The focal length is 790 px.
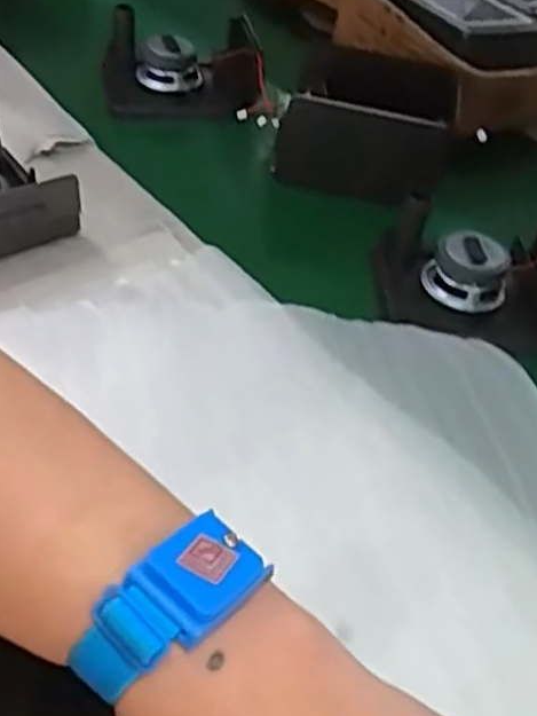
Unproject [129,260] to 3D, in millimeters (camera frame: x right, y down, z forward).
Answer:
(-103, -72, 592)

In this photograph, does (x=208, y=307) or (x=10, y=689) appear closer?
(x=10, y=689)

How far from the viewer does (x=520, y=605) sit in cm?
42.2

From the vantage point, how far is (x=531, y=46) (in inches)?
30.09

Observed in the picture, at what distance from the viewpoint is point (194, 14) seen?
1.234 metres

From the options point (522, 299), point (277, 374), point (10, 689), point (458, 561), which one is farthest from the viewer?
point (522, 299)

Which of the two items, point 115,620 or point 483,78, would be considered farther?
point 483,78

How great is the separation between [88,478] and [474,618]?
0.874 feet

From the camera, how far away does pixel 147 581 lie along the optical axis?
0.707 feet

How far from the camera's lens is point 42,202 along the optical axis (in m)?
0.558

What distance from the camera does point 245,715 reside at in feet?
0.689

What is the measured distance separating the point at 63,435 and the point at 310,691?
0.352 feet

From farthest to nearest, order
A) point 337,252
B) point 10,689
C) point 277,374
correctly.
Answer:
point 337,252 → point 277,374 → point 10,689

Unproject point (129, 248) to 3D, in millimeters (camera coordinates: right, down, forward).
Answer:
(-106, -83, 605)

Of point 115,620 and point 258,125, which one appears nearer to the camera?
point 115,620

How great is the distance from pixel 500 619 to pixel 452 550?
0.046 m

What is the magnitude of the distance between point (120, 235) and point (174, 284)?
0.085 metres

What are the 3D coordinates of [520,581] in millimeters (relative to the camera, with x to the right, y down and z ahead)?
(139, 123, 431)

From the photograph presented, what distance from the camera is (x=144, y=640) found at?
0.694 ft

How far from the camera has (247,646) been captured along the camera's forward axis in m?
0.220

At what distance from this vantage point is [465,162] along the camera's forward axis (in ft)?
2.329

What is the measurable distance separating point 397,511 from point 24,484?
0.932ft

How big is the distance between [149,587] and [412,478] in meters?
0.285
